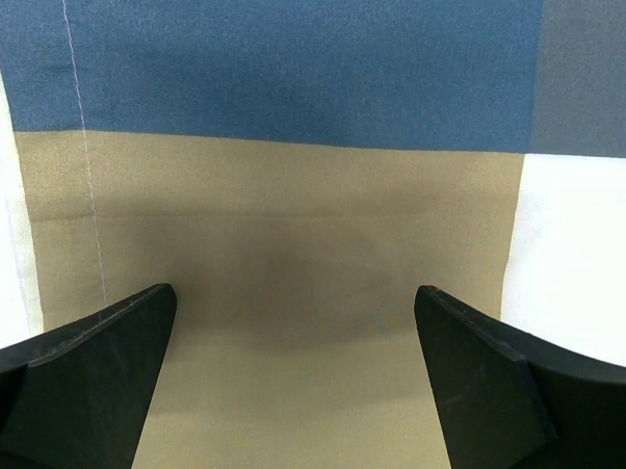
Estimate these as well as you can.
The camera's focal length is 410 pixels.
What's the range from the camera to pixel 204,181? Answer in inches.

5.3 in

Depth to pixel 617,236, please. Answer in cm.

16.7 cm

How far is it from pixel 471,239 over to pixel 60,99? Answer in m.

0.148 m

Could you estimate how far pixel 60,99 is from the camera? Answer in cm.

12.3 cm

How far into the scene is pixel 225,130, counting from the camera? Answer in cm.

13.3 cm

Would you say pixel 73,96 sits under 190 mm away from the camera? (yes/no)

Yes

